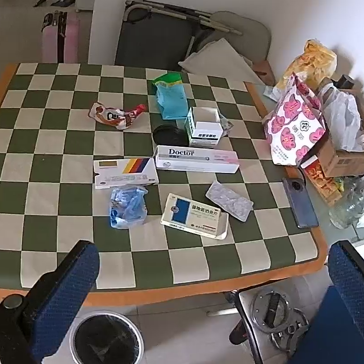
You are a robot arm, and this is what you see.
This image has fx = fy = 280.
Question: In the real world, how long is the white-and-blue pill box at pixel [195, 216]? [inches]
Answer: Around 5.7 in, longest side.

Question: What distance separates the crumpled red-and-white snack wrapper at pixel [116, 116] from the camera? [inches]
Answer: Depth: 27.1 in.

Question: how far away is the white-and-blue pill box at pixel [195, 216] from the camera in this shot
[inches]
Answer: 23.3 in from the camera.

Question: Depth estimate for the teal plastic pouch at pixel [171, 98], please. [inches]
Answer: I'd estimate 29.6 in.

